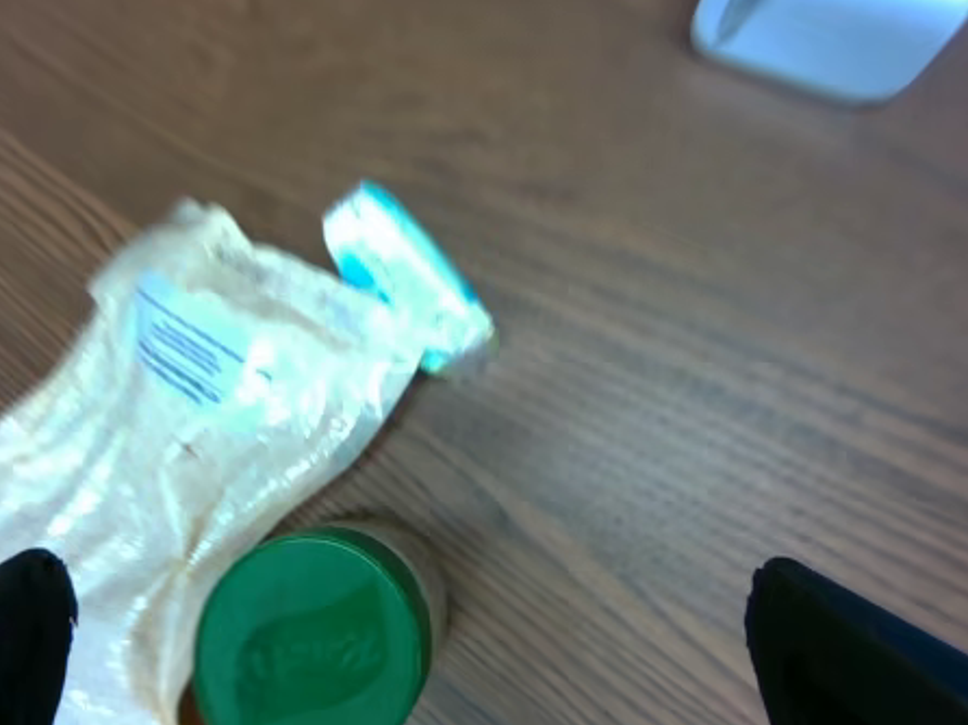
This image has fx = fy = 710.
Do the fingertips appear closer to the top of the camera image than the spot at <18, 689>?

yes

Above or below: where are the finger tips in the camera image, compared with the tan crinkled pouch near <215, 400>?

below

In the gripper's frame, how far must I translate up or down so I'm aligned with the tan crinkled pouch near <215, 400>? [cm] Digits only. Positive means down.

5.7

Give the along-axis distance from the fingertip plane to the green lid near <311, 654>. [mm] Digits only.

68

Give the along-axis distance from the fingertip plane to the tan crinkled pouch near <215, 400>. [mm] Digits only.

150

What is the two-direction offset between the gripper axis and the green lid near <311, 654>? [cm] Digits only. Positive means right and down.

-3.1, 9.0

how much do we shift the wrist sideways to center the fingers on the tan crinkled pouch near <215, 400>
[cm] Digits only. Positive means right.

-7.6

